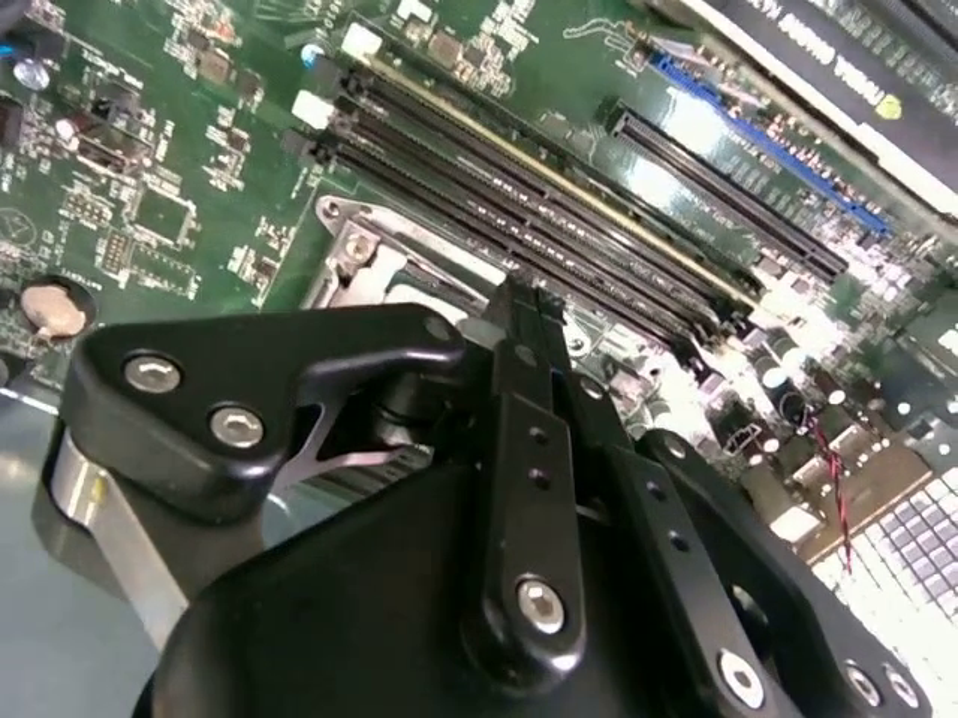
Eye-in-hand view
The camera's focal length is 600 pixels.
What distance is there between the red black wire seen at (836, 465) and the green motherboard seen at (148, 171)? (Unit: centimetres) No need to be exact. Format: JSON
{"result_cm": 26}
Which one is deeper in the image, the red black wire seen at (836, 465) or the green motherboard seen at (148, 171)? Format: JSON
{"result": "red black wire"}
